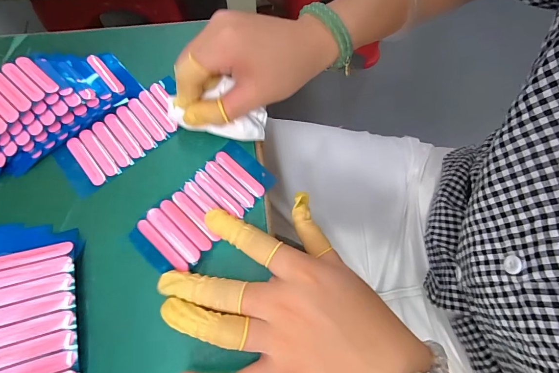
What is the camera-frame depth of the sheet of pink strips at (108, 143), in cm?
29.1
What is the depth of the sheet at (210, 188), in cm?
26.6
